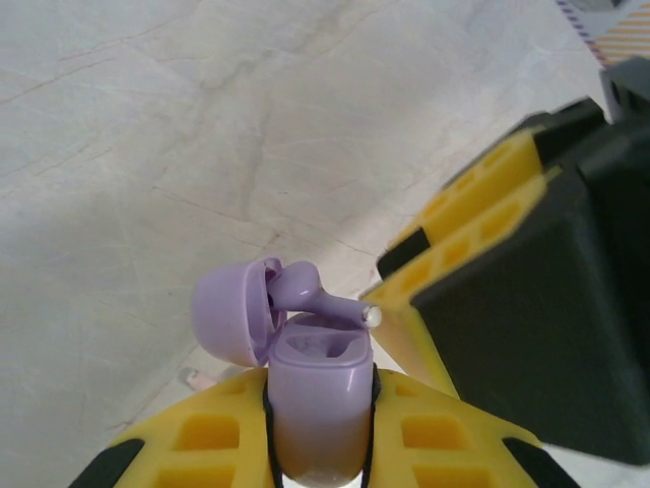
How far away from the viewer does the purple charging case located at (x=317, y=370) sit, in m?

~0.067 m

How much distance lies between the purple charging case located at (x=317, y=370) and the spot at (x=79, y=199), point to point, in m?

~0.134 m

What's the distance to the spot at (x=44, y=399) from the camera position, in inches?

~5.1 in

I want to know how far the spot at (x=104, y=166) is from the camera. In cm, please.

~16.3 cm

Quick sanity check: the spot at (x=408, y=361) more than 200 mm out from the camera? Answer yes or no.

no

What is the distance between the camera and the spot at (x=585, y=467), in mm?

~233 mm

